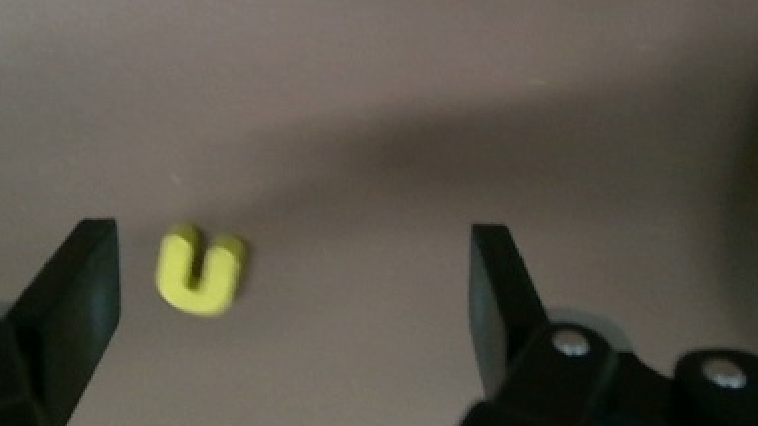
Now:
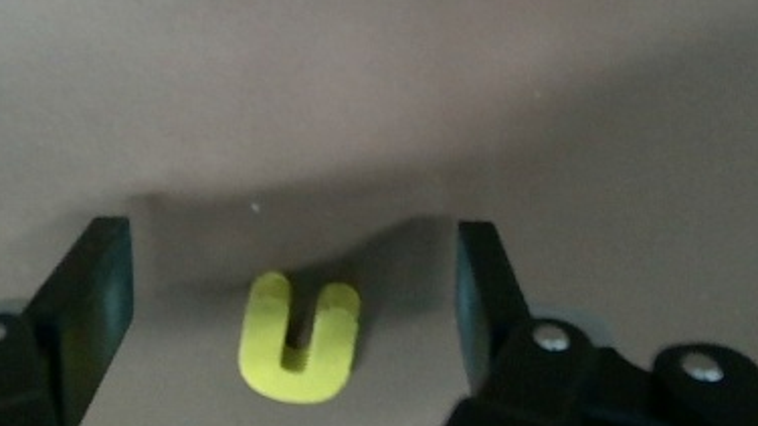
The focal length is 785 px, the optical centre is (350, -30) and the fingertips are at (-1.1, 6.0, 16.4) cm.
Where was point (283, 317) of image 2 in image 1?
[188, 253]
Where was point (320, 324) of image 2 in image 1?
[212, 259]
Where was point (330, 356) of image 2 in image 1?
[218, 282]
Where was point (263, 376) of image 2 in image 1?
[172, 292]
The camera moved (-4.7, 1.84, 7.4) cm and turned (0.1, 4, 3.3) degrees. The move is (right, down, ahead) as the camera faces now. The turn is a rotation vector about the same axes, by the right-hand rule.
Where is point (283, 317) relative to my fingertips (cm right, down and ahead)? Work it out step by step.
In image 1: (188, 253)
Lens distortion: small
Without the rotation = (188, 253) rotated by (-0.1, -4, -3.3) degrees = (147, 270)
Parallax in x = 147 - 283 = -136 px
Pixels from centre = 147 - 350 = -203 px
Depth = (focal length · move right - pixels from centre · move ahead) / parallax = (785 · (-4.7) - (-203) · 7.4) / (-136) = (-3689.5 - (-1502.2)) / (-136) = -2187.3 / (-136) = 16.1 cm
Right of the camera = (x - centre x) · depth / focal length = (283 - 350) · 16.1 / 785 = -1.4 cm
Down from the camera = (y - centre y) · depth / focal length = (317 - (-30)) · 16.1 / 785 = 7.1 cm
Offset = (right, down, depth) - fingertips = (-1.4, 7.1, 16.1) - (-1.1, 6.0, 16.4) = (-0.3, 1.1, -0.3) cm
Would closing now pinch that exact spot? maybe
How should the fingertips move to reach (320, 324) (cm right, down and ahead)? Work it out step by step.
In image 1: (212, 259)
Lens distortion: small
Without the rotation = (212, 259) rotated by (-0.1, -4, -3.3) degrees = (172, 274)
Parallax in x = 172 - 320 = -148 px
Pixels from centre = 172 - 350 = -178 px
Depth = (focal length · move right - pixels from centre · move ahead) / parallax = (785 · (-4.7) - (-178) · 7.4) / (-148) = (-3689.5 - (-1317.2)) / (-148) = -2372.3 / (-148) = 16.0 cm
Right of the camera = (x - centre x) · depth / focal length = (320 - 350) · 16.0 / 785 = -0.6 cm
Down from the camera = (y - centre y) · depth / focal length = (324 - (-30)) · 16.0 / 785 = 7.2 cm
Offset = (right, down, depth) - fingertips = (-0.6, 7.2, 16.0) - (-1.1, 6.0, 16.4) = (0.5, 1.2, -0.4) cm
Would closing now pinch that exact spot? maybe
